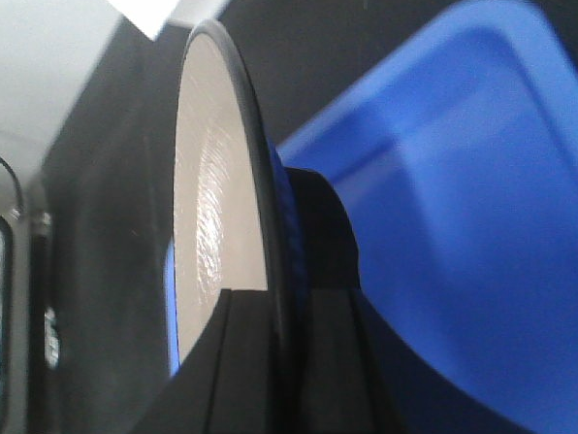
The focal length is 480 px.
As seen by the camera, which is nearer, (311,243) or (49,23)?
(311,243)

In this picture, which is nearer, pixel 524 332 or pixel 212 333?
pixel 212 333

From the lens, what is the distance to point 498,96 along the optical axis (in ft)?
0.732

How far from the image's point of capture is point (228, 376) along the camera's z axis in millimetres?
83

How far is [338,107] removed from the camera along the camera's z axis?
10.05 inches

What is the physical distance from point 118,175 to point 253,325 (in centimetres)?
61.8

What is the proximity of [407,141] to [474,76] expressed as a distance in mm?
52

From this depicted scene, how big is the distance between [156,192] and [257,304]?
0.494m

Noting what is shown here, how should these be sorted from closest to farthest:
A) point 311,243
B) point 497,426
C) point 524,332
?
point 497,426 < point 311,243 < point 524,332

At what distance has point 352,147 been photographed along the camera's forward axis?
0.282 metres

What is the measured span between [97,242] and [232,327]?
67.3 centimetres

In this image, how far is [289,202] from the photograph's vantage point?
0.120 m

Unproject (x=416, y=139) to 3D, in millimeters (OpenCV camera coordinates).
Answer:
(70, -42, 261)

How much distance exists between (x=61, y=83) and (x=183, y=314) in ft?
2.157

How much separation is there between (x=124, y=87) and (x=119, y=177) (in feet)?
0.405

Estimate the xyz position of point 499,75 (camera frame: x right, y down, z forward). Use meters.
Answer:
(0.096, -0.064, 0.218)

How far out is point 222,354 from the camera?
89 millimetres

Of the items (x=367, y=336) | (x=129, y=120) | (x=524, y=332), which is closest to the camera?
(x=367, y=336)

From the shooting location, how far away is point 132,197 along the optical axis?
2.048 ft

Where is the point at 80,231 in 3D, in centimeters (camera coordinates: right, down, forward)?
(-33.3, 2.3, 77.5)

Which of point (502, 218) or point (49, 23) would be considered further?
point (49, 23)

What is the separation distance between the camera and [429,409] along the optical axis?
0.233 ft

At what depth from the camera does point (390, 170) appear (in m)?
0.275
